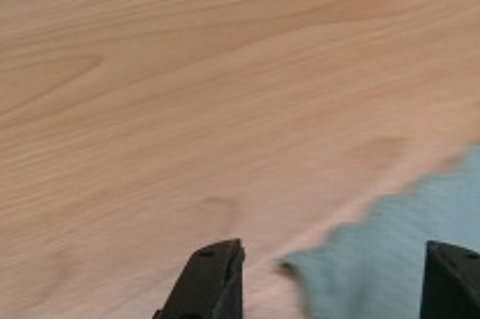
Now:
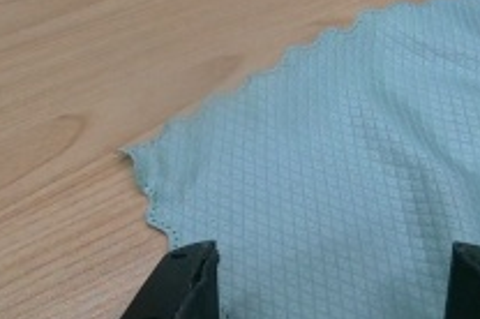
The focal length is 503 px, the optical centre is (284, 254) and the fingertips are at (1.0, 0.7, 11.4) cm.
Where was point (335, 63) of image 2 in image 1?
out of view
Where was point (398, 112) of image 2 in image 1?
out of view
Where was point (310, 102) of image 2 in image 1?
out of view
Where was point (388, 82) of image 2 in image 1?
out of view
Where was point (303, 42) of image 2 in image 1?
out of view
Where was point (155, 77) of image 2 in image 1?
[312, 158]
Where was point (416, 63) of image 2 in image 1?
out of view
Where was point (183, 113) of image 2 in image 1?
[348, 216]
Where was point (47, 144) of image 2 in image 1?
[196, 234]
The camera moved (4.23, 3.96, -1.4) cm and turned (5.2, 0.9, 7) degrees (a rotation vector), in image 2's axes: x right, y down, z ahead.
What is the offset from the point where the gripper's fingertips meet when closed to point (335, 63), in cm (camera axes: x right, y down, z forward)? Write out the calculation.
Match in image 1: out of view, so can't triangulate
Estimated depth ~ 15.5 cm
Right of the camera = (x - centre x) * depth / focal length = (335 - 284) * 15.5 / 503 = 1.6 cm
Down from the camera = (y - centre y) * depth / focal length = (63 - 254) * 15.5 / 503 = -5.9 cm
From the fingertips = (right, down, depth) - fingertips = (1.6, -5.9, 15.5) - (1.0, 0.7, 11.4) = (0.6, -6.6, 4.1) cm
Between the fingers? no
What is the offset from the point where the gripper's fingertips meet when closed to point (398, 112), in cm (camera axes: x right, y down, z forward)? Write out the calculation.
Match in image 1: out of view, so can't triangulate
Estimated depth ~ 14.4 cm
Right of the camera = (x - centre x) * depth / focal length = (398 - 284) * 14.4 / 503 = 3.3 cm
Down from the camera = (y - centre y) * depth / focal length = (112 - 254) * 14.4 / 503 = -4.1 cm
From the fingertips = (right, down, depth) - fingertips = (3.3, -4.1, 14.4) - (1.0, 0.7, 11.4) = (2.3, -4.8, 3.0) cm
Between the fingers? no
